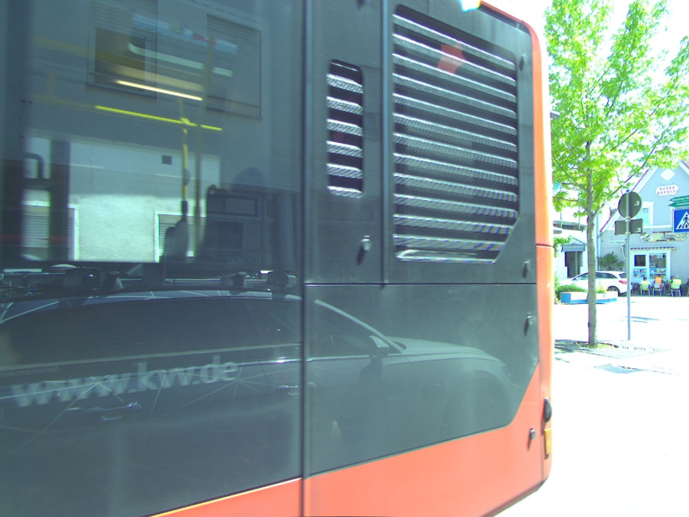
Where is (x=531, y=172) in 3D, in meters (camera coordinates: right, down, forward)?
(1.06, -0.47, 2.40)

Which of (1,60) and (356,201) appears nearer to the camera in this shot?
(1,60)

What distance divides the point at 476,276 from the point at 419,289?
408mm

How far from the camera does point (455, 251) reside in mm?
2071

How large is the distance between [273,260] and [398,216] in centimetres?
77

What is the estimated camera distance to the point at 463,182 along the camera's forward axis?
2.10 m

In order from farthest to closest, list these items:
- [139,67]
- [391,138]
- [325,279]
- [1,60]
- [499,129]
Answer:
[499,129] > [391,138] > [325,279] > [139,67] > [1,60]

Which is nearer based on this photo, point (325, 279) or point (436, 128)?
point (325, 279)

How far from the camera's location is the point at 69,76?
3.93 feet

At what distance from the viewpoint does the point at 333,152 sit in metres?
2.04

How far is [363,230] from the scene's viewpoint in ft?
6.06

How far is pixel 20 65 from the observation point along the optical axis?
1.12 metres

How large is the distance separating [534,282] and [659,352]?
24.6ft

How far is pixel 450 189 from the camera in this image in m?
2.04

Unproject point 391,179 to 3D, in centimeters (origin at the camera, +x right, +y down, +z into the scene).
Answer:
(19, -31, 173)

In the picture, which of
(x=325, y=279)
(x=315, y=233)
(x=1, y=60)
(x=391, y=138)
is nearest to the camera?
(x=1, y=60)

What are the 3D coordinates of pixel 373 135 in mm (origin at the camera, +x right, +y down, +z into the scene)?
(121, -478, 1718)

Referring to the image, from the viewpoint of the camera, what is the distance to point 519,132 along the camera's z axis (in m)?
2.32

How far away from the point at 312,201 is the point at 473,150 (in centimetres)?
87

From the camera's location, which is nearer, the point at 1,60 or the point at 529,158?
the point at 1,60

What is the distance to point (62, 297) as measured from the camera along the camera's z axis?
10.8ft

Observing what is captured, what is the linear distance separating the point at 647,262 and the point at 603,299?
12678mm

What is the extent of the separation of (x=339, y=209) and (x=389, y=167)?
1.24 ft
